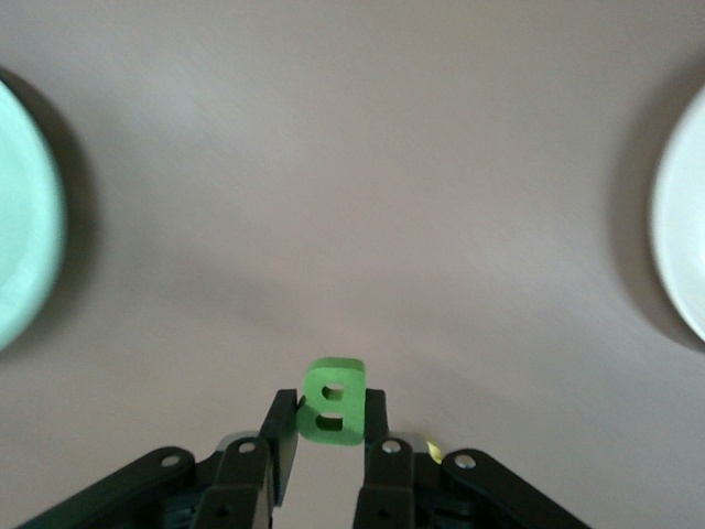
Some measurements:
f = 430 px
**Question:** Looking at the small green foam letter, how wide is it?
**Answer:** 0.9 inches

**Question:** Give an estimate of the distance between the pale green plate located at (33, 214) and the small green foam letter located at (332, 410).
**Answer:** Somewhere around 8.9 inches.

**Question:** Looking at this photo, what's the depth of the small green foam letter?
**Answer:** 5.9 inches or so.

